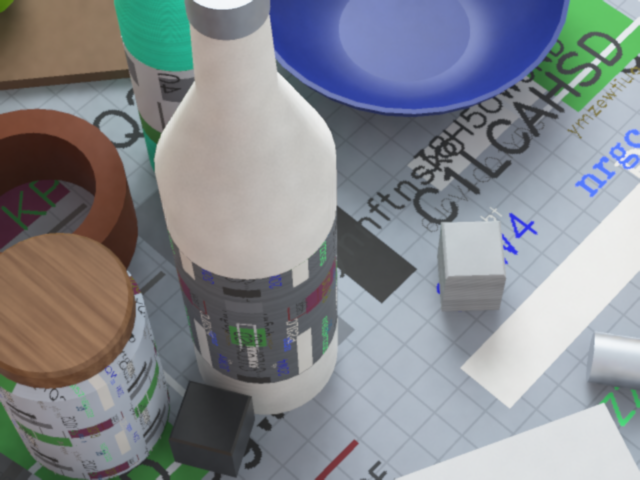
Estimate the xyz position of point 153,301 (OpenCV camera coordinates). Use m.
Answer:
(-0.091, 0.034, 0.743)

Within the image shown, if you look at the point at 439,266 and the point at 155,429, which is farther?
the point at 439,266

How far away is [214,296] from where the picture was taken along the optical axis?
0.601m

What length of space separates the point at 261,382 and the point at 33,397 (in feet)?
0.404

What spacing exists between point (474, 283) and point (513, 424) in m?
0.076

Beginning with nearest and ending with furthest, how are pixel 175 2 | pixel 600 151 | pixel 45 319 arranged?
pixel 45 319, pixel 175 2, pixel 600 151

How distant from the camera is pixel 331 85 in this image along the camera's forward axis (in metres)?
0.793

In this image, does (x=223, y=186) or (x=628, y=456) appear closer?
(x=223, y=186)

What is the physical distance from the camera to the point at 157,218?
0.769 meters

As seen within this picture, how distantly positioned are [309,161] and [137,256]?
0.781 ft

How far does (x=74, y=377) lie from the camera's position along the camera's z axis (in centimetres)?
58.7

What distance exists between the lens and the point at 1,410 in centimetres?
71.2

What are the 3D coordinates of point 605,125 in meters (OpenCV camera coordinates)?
(0.168, -0.067, 0.797)

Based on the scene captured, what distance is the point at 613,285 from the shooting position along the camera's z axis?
29.28 inches

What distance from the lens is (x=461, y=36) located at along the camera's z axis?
2.710 feet

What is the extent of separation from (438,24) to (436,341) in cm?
21.3

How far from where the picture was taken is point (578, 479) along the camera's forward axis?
25.83 inches
